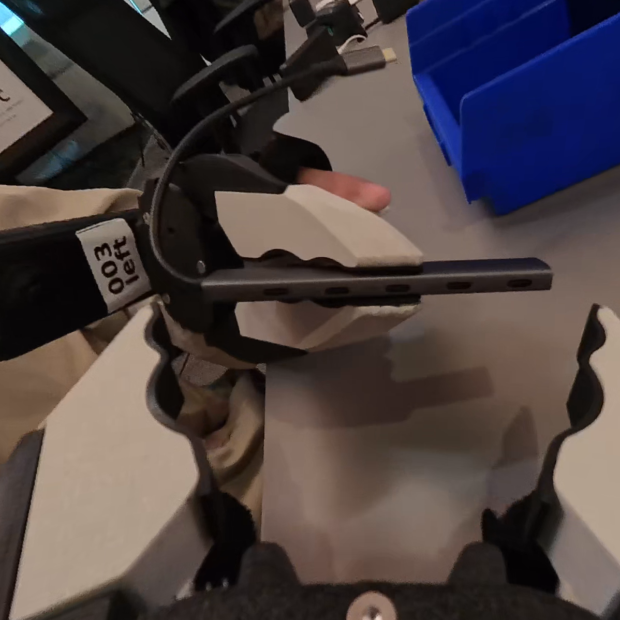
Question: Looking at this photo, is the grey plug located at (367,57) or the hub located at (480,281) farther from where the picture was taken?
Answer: the grey plug

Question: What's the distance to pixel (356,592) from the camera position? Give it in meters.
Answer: 0.050 m

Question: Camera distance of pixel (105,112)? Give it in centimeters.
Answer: 435.2 cm

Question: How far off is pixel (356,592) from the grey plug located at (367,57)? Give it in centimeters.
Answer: 29.0 cm

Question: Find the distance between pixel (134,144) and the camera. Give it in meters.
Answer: 4.383 m

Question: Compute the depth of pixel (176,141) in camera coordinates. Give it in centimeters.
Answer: 121.0 cm

